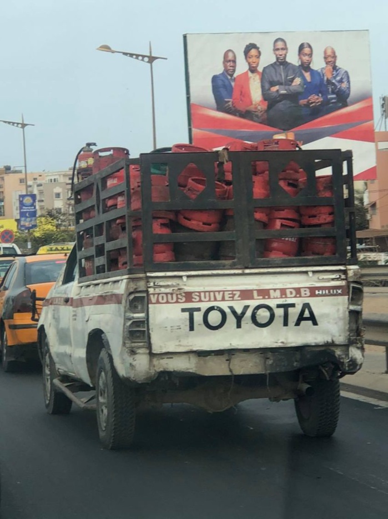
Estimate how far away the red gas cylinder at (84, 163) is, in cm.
833.6
